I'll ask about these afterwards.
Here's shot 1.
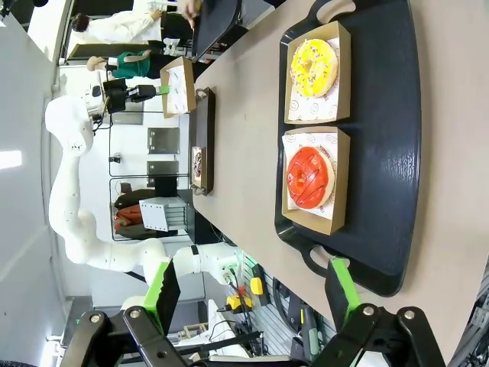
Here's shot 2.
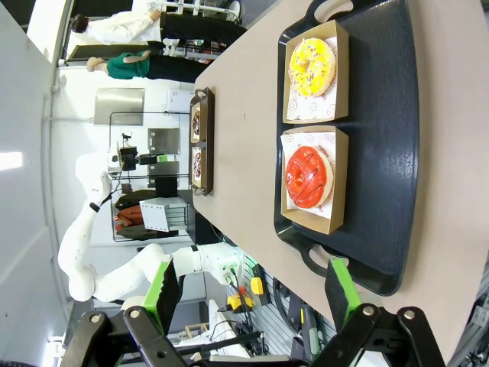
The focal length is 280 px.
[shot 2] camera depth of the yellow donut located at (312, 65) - 0.37 meters
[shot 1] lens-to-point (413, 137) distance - 0.27 meters
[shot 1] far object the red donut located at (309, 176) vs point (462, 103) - The red donut located at (309, 176)
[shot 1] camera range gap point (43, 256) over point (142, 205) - 0.86 meters
